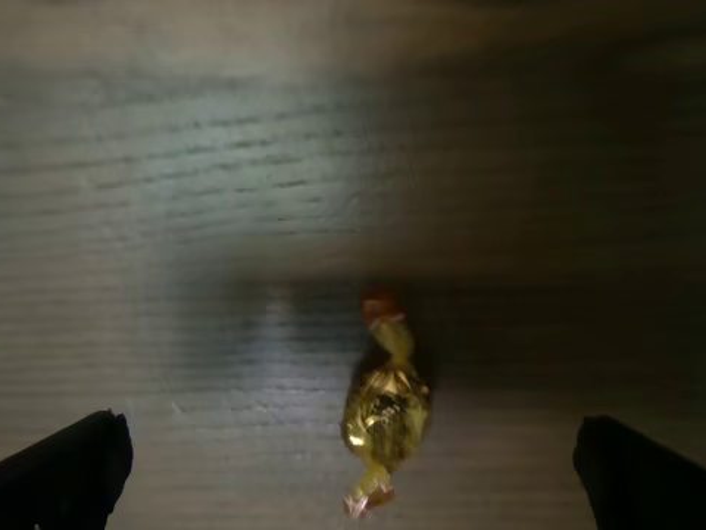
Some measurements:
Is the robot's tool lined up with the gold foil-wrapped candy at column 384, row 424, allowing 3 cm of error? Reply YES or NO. YES
